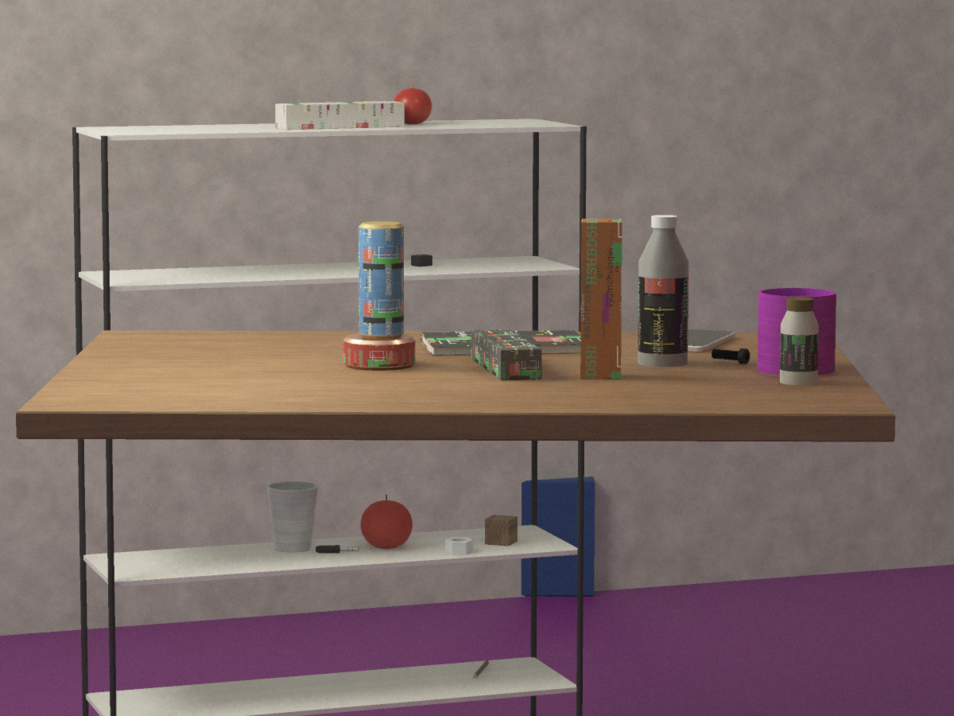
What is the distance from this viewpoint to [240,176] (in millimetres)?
6038

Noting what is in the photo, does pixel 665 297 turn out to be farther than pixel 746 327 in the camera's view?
No

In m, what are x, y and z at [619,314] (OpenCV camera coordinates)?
(0.163, -0.049, 3.334)

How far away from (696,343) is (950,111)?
3114 mm

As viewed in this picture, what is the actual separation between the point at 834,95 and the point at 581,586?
213.8 cm

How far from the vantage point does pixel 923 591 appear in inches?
253.04

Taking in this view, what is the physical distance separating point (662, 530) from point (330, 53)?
1.299 meters

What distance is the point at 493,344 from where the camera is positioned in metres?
3.373

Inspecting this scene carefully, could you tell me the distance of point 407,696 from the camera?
15.115 feet

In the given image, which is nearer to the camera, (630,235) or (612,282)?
(612,282)

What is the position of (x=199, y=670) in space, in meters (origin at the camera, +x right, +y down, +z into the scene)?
(-0.542, 0.610, 5.715)

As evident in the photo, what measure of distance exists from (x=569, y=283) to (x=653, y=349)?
2.867 m

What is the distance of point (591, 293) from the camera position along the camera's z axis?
10.933ft

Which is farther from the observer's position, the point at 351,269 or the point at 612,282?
the point at 351,269

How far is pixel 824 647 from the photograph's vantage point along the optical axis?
5.913m

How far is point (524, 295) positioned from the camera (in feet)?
20.596

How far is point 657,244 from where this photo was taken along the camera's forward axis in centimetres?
343.7

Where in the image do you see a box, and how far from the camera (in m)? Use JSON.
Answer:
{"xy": [601, 298], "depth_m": 3.333}
